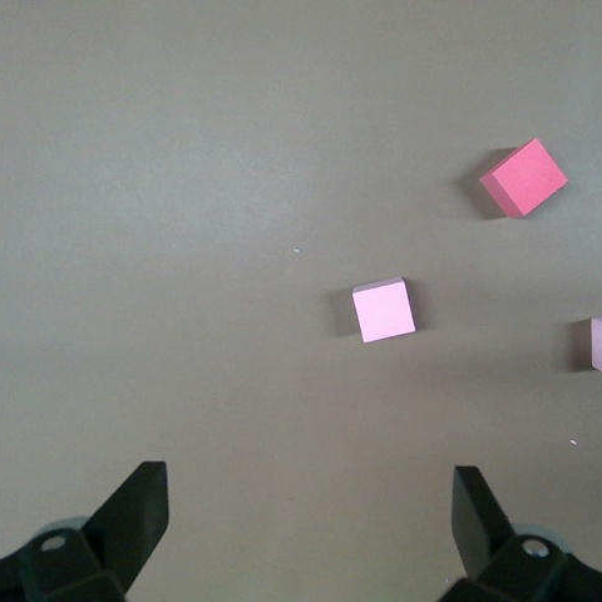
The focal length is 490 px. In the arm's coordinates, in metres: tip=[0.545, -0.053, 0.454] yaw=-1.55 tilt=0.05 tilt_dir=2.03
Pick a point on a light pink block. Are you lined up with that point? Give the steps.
Light pink block: at (380, 301)
Going straight down, the gripper lands at: (351, 315)
Error right in the image ~ 0.035 m
Error up in the image ~ 0.023 m
Image right, in the arm's axes = (cos(yaw), sin(yaw)) = (cos(-1.55), sin(-1.55)) = (0.021, -1.000)
Image up, in the arm's axes = (-sin(yaw), cos(yaw)) = (1.000, 0.021)
Move = error right * image right + error up * image up = 0.035 * (0.021, -1.000) + 0.023 * (1.000, 0.021) = (0.024, -0.035) m
New position = tip + move = (0.545, -0.053) + (0.024, -0.035) = (0.569, -0.088) m
Distance to move = sqrt(0.024**2 + (-0.035)**2) = 0.042 m
Lined up (within 0.02 m)? 0.042 >= 0.02, so no
